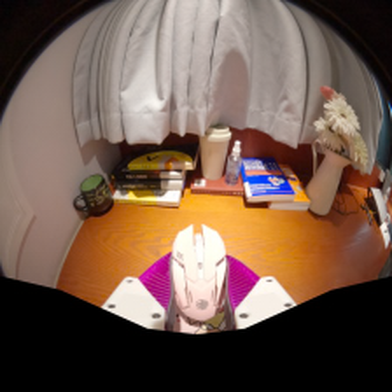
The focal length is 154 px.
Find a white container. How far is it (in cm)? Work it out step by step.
Location: (216, 153)
Opposite edges: (202, 153), (226, 153)
Size in the image = 226 − 202 = 24 px
Real size ≈ 6.8 cm
Distance = focal length × real size ÷ size in the image = 154 × 6.8 ÷ 24 = 43.6 cm
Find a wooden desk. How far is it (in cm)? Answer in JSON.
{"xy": [263, 237], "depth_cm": 34.1}
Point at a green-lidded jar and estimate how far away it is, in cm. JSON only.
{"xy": [93, 193], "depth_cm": 34.2}
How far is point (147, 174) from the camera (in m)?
0.43
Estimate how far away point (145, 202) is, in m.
0.42
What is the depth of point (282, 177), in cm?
42.7
